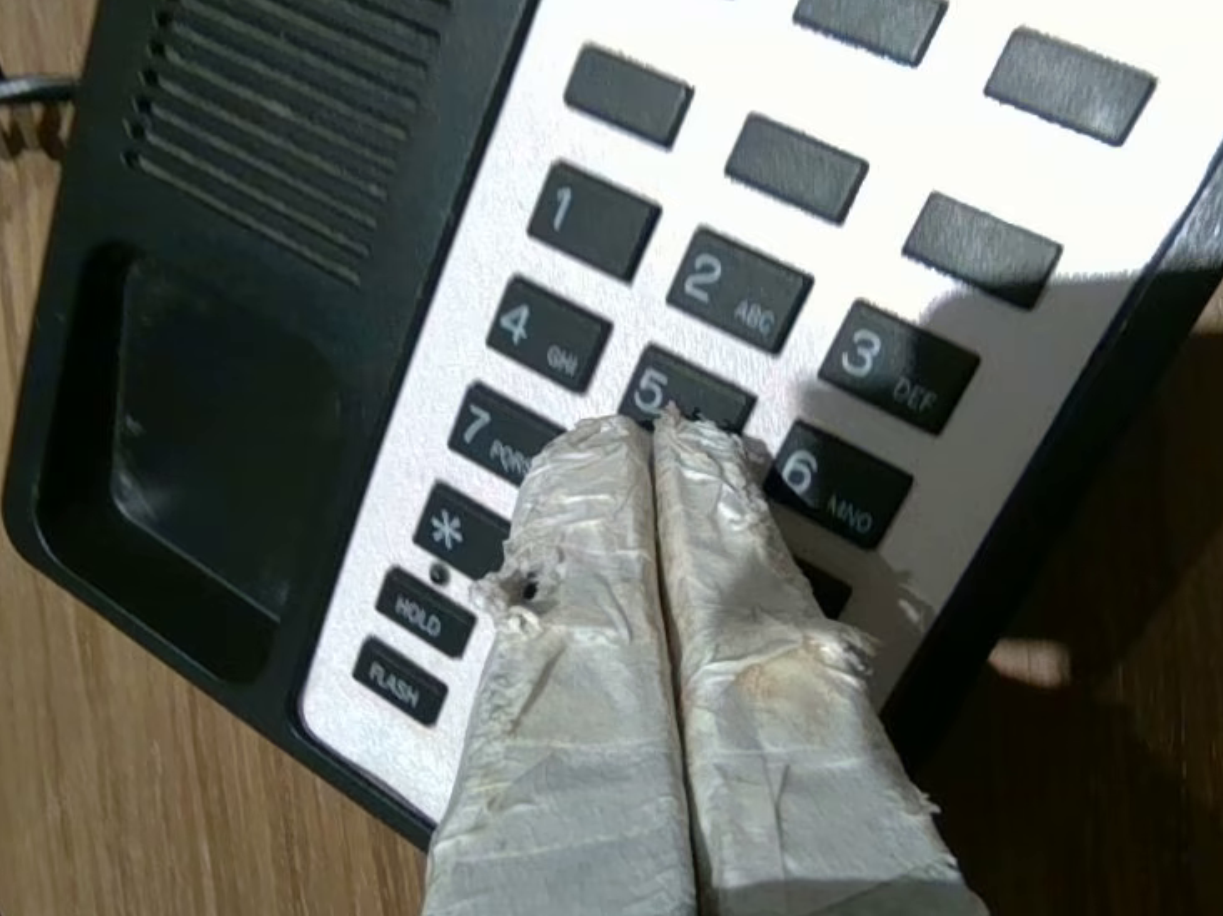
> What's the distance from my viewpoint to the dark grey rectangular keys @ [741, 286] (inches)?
About 4.7 inches.
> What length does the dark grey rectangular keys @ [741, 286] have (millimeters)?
It measures roughly 14 millimeters.
